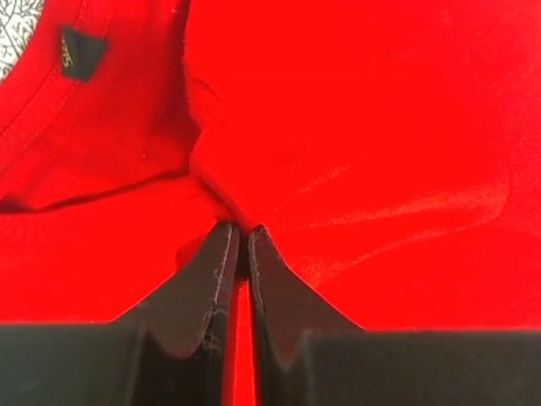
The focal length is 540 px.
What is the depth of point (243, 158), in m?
0.187
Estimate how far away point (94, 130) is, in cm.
20.4
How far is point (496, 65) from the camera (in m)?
0.231
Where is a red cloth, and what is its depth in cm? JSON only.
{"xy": [363, 62], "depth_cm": 20.5}
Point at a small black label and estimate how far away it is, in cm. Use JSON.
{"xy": [83, 51], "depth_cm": 18.3}
